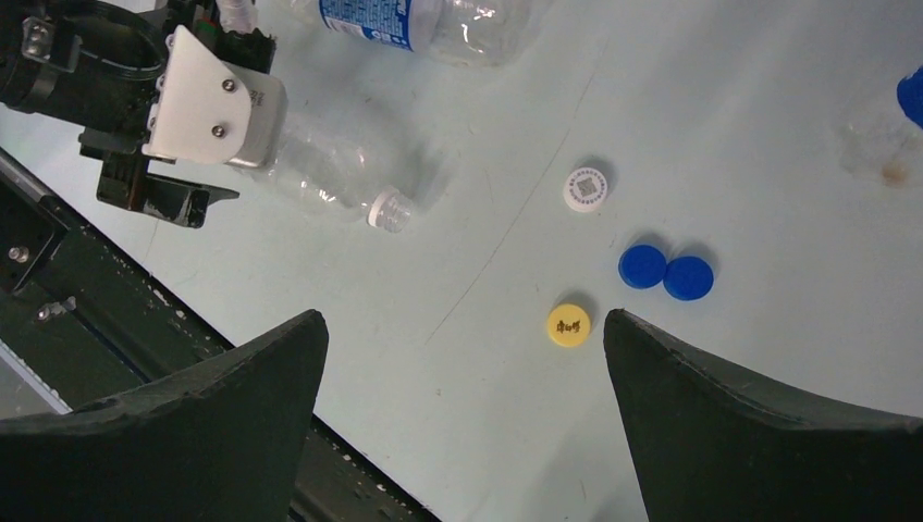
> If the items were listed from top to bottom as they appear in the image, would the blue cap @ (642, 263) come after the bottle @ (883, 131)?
yes
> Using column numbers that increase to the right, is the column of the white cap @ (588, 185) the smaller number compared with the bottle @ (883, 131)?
yes
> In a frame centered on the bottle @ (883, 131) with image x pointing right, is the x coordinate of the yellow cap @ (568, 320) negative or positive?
negative
